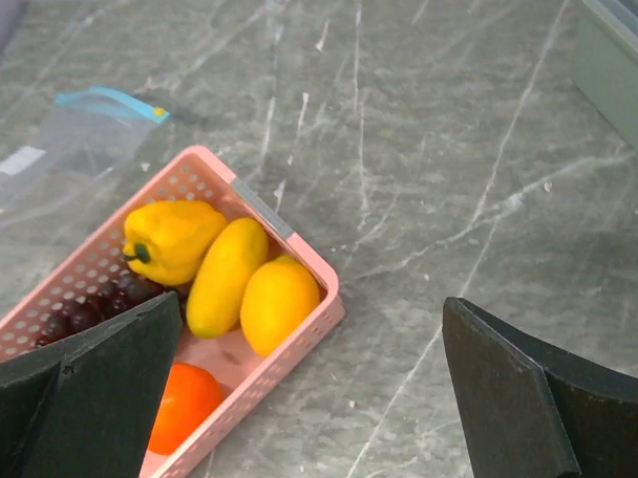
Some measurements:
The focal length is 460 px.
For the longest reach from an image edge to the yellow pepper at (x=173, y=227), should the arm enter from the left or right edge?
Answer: Right
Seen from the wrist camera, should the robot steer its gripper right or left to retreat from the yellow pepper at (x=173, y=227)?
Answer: Right
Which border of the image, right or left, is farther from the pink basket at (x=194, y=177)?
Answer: Right
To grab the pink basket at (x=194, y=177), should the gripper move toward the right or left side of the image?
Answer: Left
